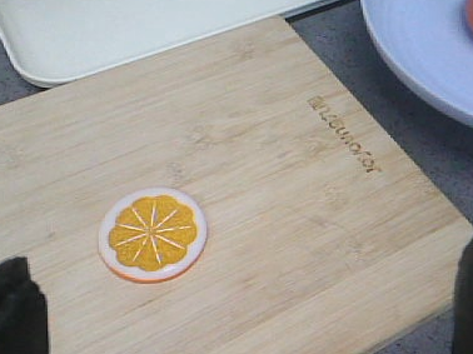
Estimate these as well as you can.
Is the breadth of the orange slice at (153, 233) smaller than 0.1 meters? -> yes
